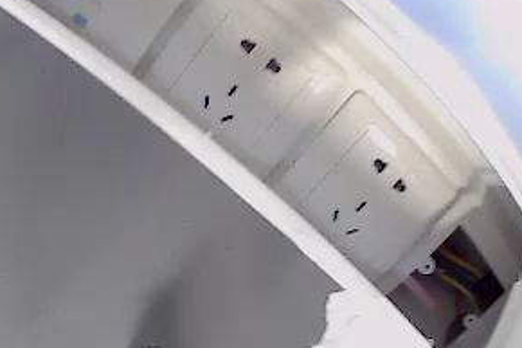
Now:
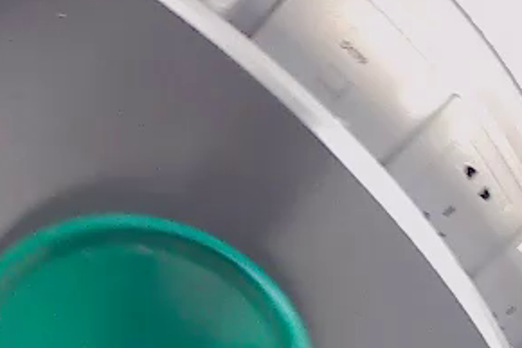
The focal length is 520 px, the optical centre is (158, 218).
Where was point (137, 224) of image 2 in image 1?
out of view
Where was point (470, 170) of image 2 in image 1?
[248, 44]
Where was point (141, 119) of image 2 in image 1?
out of view
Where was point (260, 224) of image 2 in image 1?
out of view
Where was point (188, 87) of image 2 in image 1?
out of view
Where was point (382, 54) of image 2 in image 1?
out of view
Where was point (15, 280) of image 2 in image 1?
out of view
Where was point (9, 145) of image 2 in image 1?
out of view
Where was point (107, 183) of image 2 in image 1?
out of view
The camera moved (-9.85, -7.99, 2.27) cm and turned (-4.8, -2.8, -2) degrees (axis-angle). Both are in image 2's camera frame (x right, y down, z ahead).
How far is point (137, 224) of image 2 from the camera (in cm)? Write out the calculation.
Match in image 1: out of view, so can't triangulate
Depth by eye ≈ 10.6 cm
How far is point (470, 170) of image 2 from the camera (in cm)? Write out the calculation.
Match in image 1: (248, 44)
Lens distortion: too large to triangulate
Depth by eye ≈ 20.7 cm
